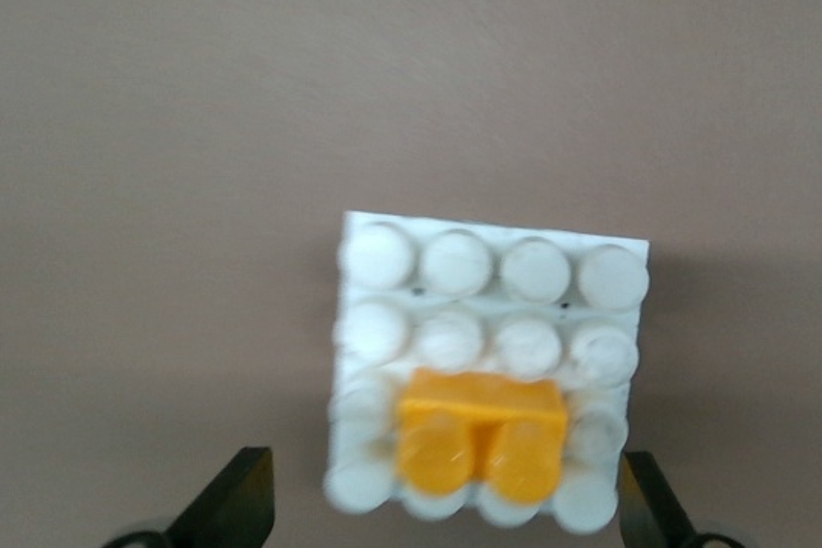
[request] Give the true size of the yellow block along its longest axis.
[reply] around 6cm
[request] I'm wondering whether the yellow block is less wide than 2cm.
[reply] nope
